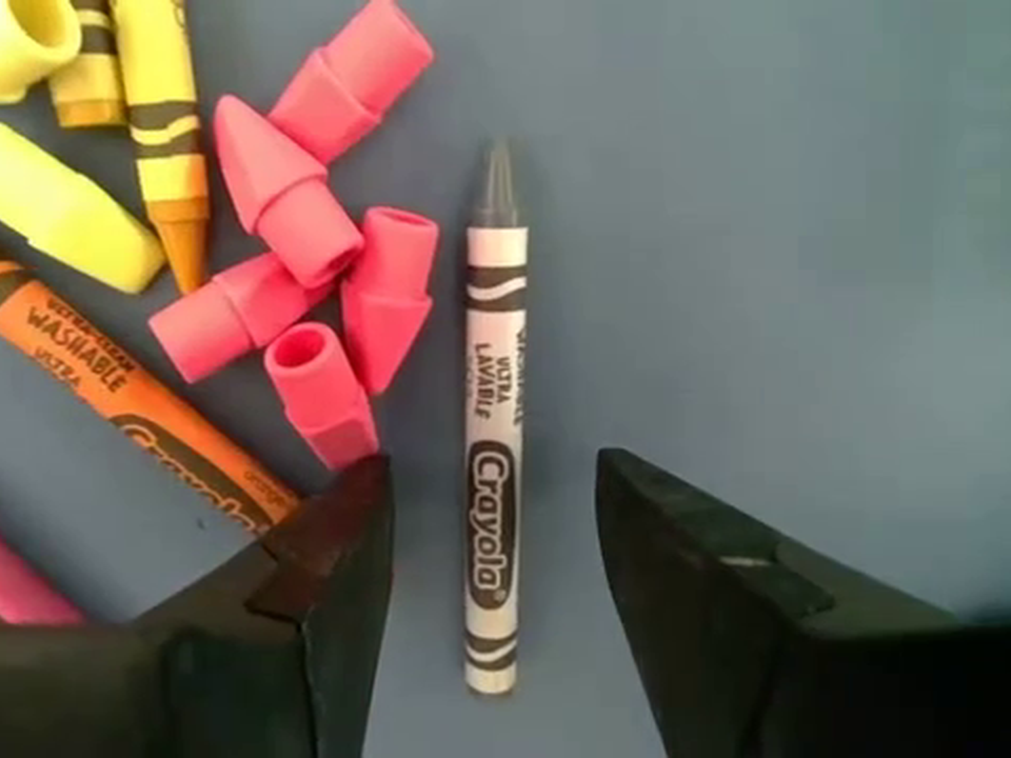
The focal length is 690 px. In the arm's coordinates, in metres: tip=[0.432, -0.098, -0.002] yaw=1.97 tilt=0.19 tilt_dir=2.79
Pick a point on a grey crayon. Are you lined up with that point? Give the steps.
Grey crayon: at (489, 455)
Where the gripper would land: (489, 493)
Offset right in the picture ≈ -0.001 m
Offset up in the picture ≈ 0.008 m
Picture right, in the arm's axes = (cos(yaw), sin(yaw)) = (cos(1.97), sin(1.97)) = (-0.389, 0.921)
Picture up, in the arm's axes = (-sin(yaw), cos(yaw)) = (-0.921, -0.389)
Move = offset right × picture right + offset up × picture up = -0.001 × (-0.389, 0.921) + 0.008 × (-0.921, -0.389) = (-0.007, -0.004) m
New position = tip + move = (0.432, -0.098) + (-0.007, -0.004) = (0.425, -0.102) m
Length of the move = √((-0.007)² + (-0.004)²) = 0.008 m
Lined up (within 0.02 m)? 0.008 < 0.02, so yes
